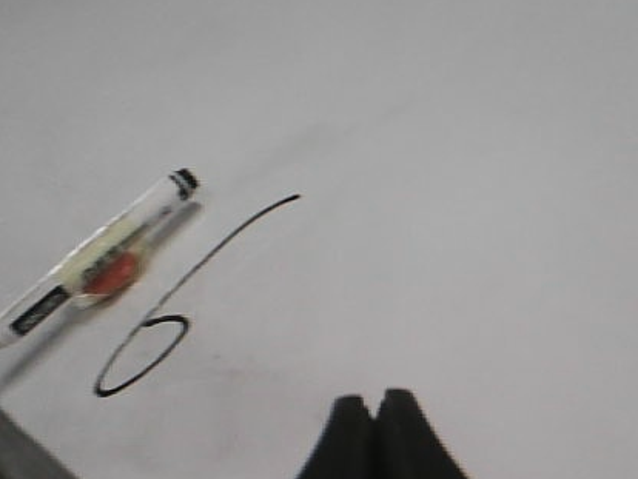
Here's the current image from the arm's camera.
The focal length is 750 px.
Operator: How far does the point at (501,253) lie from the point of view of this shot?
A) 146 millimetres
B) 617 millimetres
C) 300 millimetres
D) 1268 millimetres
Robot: C
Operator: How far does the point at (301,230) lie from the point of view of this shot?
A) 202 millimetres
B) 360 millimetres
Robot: B
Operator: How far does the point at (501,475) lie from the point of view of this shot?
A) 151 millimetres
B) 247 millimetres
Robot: B
